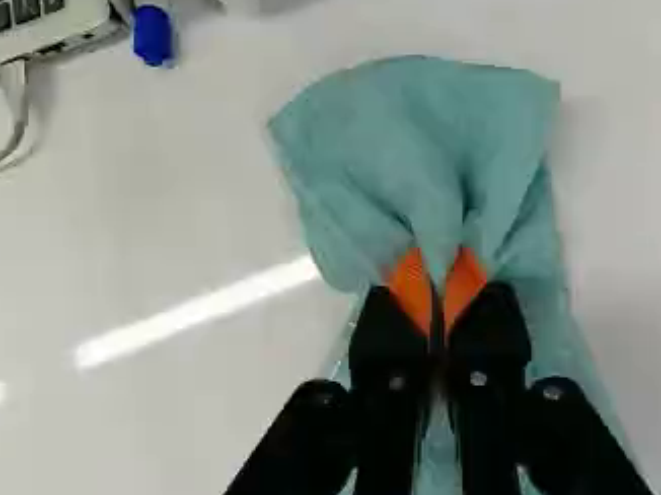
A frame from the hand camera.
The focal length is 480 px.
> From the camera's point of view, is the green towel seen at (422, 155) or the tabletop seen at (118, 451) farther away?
the tabletop
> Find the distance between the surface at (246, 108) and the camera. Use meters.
0.259 m
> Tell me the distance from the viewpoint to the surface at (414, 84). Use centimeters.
18.9 cm
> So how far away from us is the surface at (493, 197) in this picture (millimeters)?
178 mm
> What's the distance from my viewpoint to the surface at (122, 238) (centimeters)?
27.4 cm
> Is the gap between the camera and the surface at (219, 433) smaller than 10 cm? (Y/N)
N
